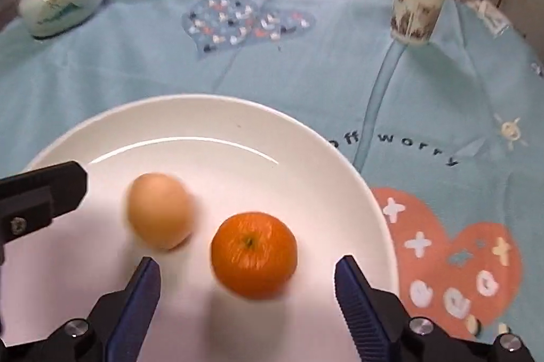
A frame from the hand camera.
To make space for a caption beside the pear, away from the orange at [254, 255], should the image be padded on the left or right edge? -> left
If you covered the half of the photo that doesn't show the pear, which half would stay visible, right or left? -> left
